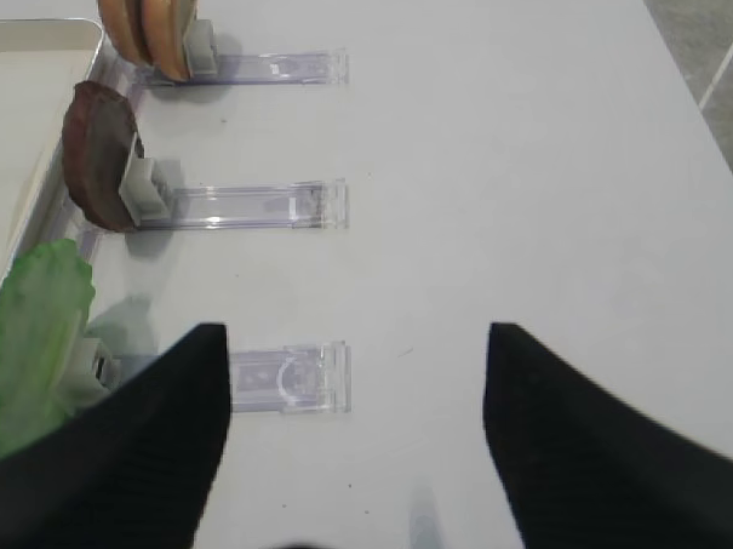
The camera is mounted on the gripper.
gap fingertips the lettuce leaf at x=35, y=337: 20.7 cm.
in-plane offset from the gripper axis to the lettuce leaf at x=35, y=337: 14.4 cm to the left and 7.2 cm down.
